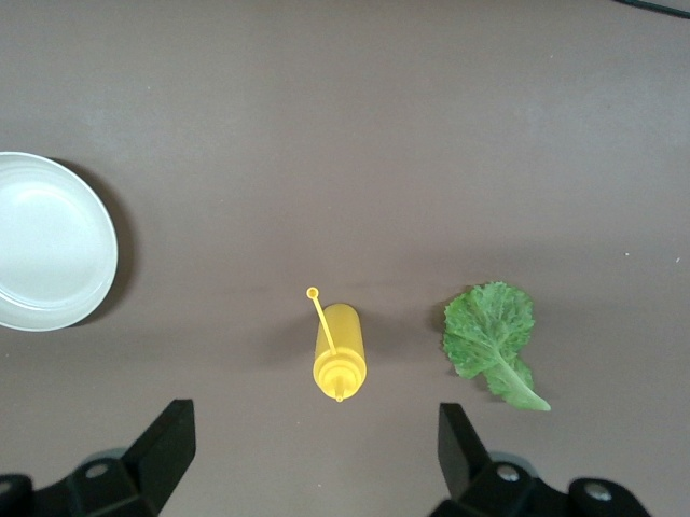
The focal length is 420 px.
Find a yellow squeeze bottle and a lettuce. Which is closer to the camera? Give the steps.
Yellow squeeze bottle: at (339, 355), depth ≈ 36.6 cm
Lettuce: at (490, 322), depth ≈ 49.2 cm
Comparison: 36.6 < 49.2
Closer: yellow squeeze bottle
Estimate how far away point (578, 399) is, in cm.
53.7
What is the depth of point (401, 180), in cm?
47.4
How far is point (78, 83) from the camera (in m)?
0.444
